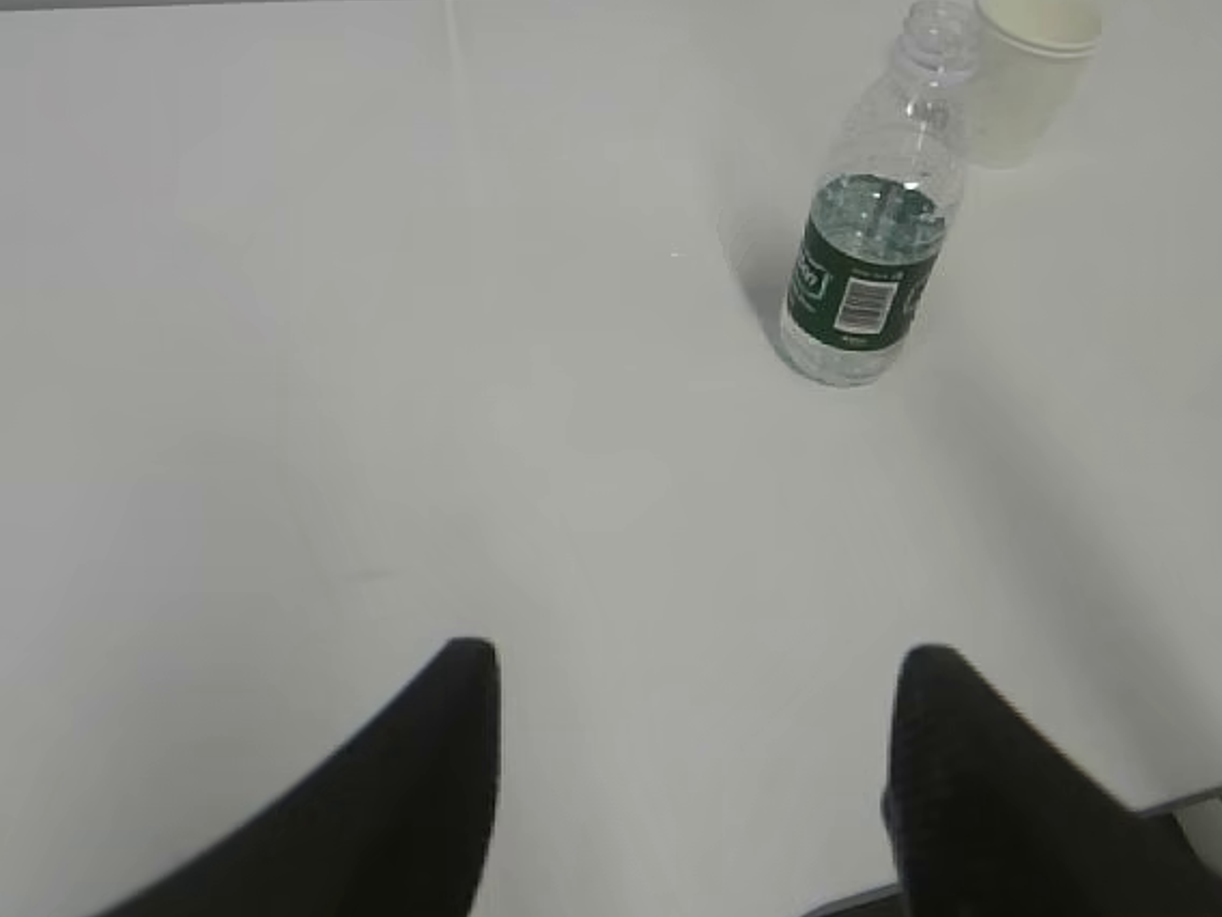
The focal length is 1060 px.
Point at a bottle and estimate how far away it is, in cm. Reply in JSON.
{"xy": [887, 199], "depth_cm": 38.5}
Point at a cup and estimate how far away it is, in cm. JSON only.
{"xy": [1040, 29], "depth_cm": 56.7}
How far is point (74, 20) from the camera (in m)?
0.616
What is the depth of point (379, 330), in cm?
46.9
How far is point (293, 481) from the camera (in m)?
0.411
